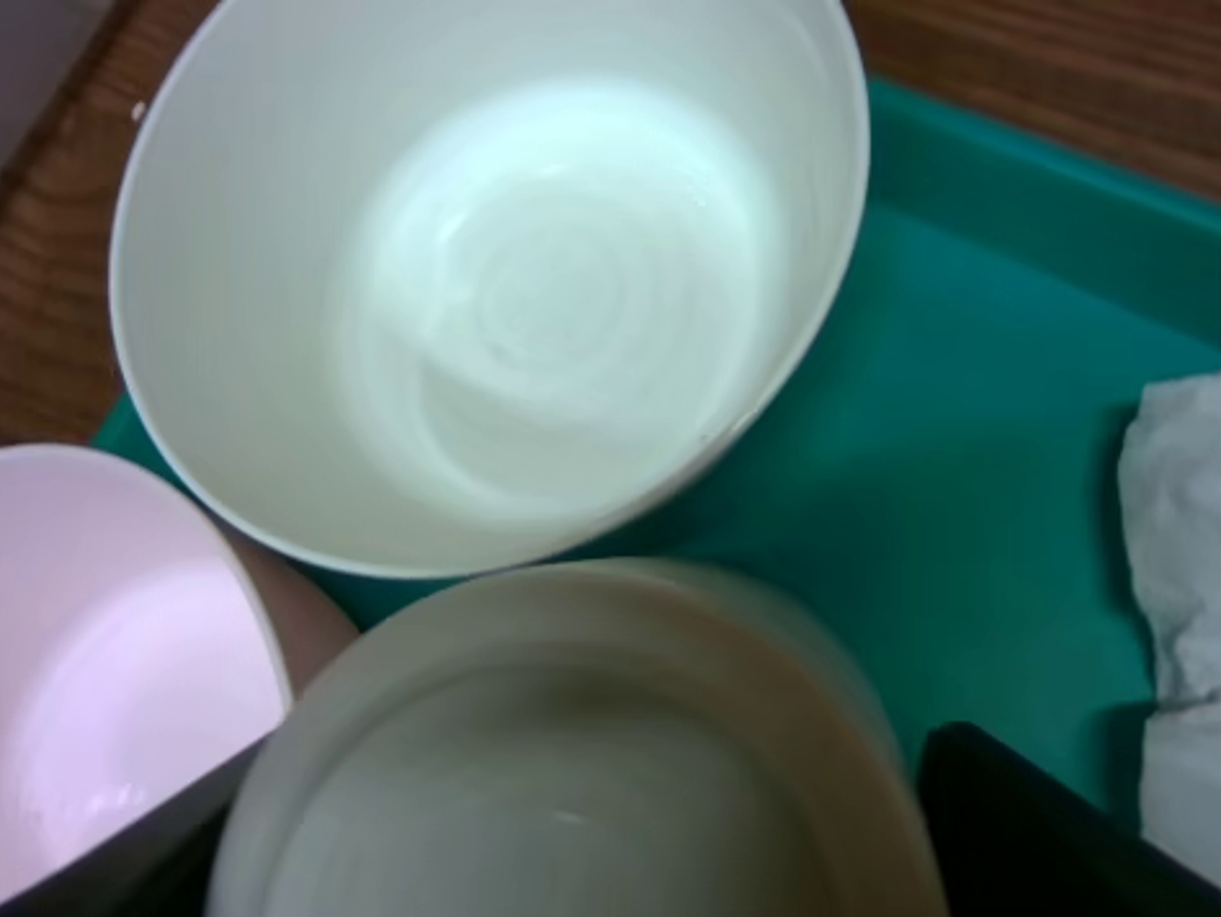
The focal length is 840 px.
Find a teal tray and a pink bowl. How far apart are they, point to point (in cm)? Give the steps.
Teal tray: pixel (1054, 284), depth ~ 14.4 cm
Pink bowl: pixel (70, 642), depth ~ 16.0 cm
Offset in the image plane ~ 19.3 cm
Depth offset = 16.0 - 14.4 = 1.6 cm
Total distance = sqrt(offset in the image plane**2 + depth offset**2) = sqrt(19.3**2 + 1.6**2) = 19.4 cm
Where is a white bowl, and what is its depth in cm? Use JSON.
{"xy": [493, 209], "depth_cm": 16.5}
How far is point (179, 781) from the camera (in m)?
0.156
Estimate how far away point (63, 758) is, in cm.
16.2
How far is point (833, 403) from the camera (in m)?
0.149
